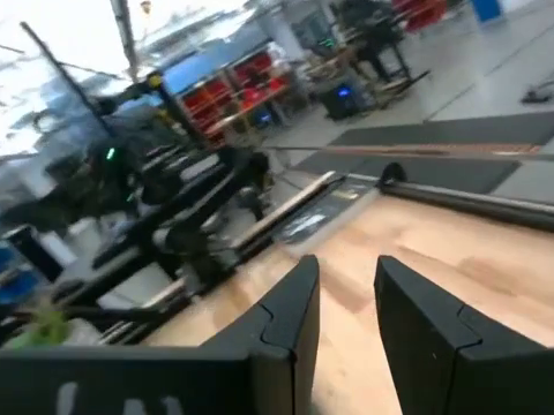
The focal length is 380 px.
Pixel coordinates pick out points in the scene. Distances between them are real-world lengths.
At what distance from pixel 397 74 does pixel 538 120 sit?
3.167 m

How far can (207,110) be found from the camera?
5486 mm

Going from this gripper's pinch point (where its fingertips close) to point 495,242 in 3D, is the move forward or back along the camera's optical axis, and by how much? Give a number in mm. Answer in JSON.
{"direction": "forward", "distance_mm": 340}

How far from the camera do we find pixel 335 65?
5.448 metres

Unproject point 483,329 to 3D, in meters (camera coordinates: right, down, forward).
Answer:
(0.036, 0.021, 0.061)

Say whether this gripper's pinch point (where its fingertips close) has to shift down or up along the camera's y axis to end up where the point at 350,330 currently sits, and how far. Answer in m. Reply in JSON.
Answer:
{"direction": "down", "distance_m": 0.137}

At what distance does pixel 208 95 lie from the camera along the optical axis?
543.5 centimetres

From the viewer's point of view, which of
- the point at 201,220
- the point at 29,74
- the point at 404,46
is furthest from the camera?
the point at 404,46

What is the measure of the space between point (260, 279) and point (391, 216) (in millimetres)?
280

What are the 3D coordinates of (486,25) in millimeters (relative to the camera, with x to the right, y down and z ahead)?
(3232, -2815, 5463)

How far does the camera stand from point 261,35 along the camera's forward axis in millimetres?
5411

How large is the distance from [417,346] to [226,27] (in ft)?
19.245

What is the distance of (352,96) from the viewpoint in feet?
18.069

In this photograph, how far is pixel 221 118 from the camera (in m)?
5.535

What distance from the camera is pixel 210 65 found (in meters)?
5.353

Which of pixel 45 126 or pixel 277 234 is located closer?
pixel 277 234

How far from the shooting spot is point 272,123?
224.59 inches

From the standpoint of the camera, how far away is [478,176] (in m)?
2.416

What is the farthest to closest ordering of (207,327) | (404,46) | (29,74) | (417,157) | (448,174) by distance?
(404,46)
(29,74)
(417,157)
(448,174)
(207,327)

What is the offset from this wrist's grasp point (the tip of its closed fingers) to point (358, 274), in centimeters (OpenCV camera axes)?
(10.3, 8.3, 45.2)

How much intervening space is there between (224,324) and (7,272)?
459.1 centimetres

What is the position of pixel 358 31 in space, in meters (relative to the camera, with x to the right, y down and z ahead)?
(1.181, -2.544, 5.315)

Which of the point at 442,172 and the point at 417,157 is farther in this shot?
the point at 417,157

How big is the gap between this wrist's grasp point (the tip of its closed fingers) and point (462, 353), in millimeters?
54

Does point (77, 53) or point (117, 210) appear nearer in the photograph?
point (117, 210)

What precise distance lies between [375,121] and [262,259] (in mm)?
4561

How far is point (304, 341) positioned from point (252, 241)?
81.6 centimetres
